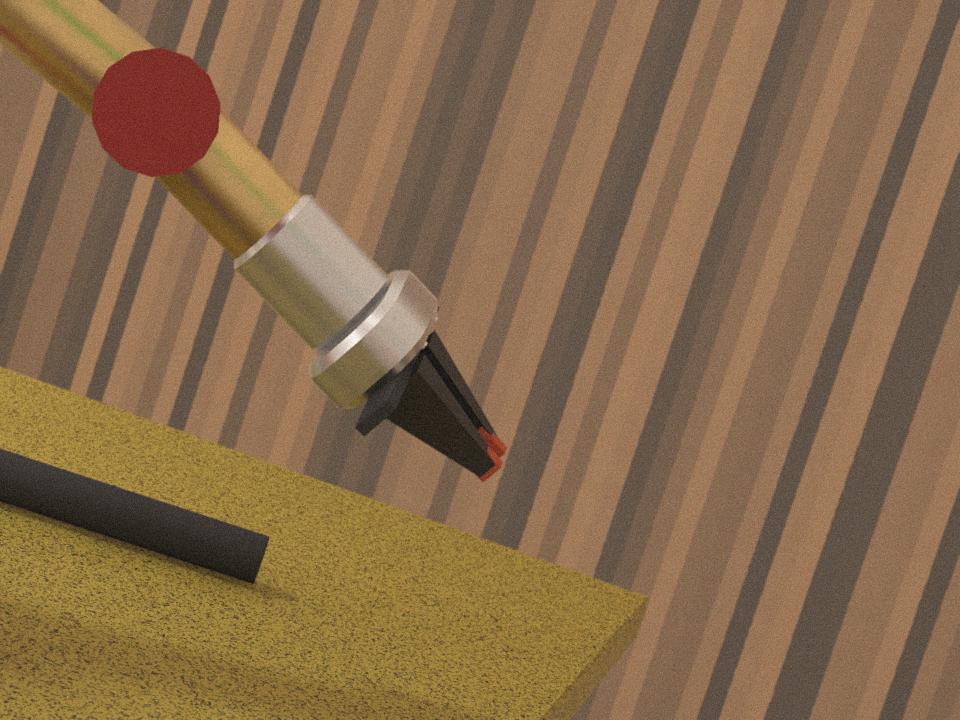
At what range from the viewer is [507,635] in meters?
1.320

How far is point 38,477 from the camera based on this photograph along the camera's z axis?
1.217m

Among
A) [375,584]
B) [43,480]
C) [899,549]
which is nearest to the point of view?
[43,480]

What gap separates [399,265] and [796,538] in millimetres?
749

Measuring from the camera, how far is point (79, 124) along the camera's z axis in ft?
13.177

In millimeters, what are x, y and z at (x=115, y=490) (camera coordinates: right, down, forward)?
(-181, 65, 1223)

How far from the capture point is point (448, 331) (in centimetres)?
377.3

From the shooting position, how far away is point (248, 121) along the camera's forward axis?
3908mm

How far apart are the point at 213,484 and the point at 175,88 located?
0.481 metres

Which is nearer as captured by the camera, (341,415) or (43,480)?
(43,480)

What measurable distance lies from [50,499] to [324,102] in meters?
2.688

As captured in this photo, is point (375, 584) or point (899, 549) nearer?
point (375, 584)

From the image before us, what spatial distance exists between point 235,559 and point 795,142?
8.134ft

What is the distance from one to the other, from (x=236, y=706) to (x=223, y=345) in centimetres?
294.3

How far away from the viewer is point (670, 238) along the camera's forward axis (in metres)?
3.654

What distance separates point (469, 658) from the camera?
1.228m

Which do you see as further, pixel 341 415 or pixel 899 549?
pixel 341 415

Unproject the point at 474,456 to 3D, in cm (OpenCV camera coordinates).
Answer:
(-0.2, 4.3, 109.9)

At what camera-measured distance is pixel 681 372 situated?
3640 mm

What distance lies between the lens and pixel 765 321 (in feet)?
11.803

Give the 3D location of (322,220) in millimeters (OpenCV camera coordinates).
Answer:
(-69, -61, 1080)

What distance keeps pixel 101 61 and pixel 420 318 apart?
177mm

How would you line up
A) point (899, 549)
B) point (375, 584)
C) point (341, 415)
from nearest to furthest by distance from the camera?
point (375, 584) → point (899, 549) → point (341, 415)
